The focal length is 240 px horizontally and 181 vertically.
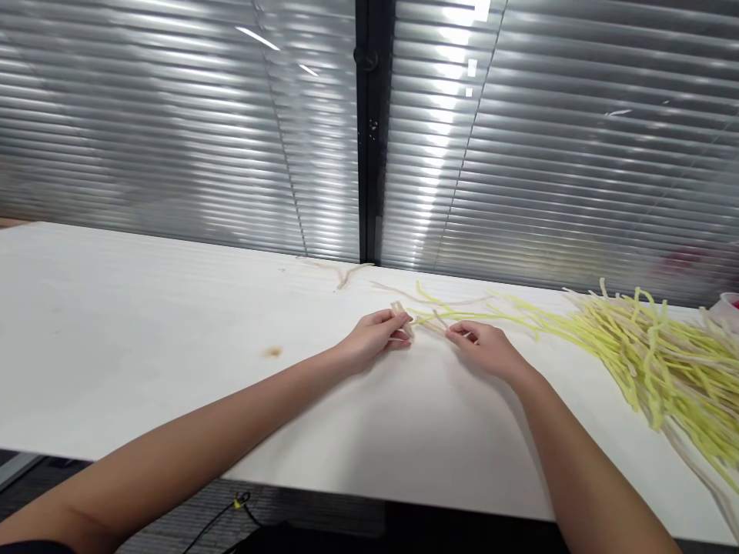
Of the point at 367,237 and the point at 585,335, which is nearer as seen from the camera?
the point at 585,335

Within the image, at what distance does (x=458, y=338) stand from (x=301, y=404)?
20.8 centimetres

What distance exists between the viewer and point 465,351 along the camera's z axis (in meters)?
0.308

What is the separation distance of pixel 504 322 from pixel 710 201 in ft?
1.713

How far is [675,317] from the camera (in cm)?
40.0

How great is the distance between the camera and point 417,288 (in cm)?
50.1

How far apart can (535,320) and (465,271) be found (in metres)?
0.237

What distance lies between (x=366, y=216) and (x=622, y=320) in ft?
1.814

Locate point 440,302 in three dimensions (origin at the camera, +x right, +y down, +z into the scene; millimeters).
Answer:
(143, 68, 466)

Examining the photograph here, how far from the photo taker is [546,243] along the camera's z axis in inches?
19.40

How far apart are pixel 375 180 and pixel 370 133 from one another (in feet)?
0.301

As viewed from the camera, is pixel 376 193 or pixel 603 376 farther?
pixel 376 193

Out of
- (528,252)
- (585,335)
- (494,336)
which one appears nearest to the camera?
(494,336)

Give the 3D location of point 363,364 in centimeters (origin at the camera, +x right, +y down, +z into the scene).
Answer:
(-0.5, 13.7, 29.6)

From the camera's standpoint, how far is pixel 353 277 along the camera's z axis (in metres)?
0.540

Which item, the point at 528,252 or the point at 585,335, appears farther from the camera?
the point at 528,252

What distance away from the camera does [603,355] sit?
1.079ft

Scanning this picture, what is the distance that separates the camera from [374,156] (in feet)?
1.386

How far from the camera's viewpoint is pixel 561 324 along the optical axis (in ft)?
1.255

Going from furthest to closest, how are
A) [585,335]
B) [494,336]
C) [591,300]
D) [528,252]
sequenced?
[528,252]
[591,300]
[585,335]
[494,336]

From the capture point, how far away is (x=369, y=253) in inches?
23.03

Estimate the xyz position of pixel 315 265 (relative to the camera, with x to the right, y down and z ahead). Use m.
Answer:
(-0.118, -0.035, 0.595)

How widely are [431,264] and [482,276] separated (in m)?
0.138
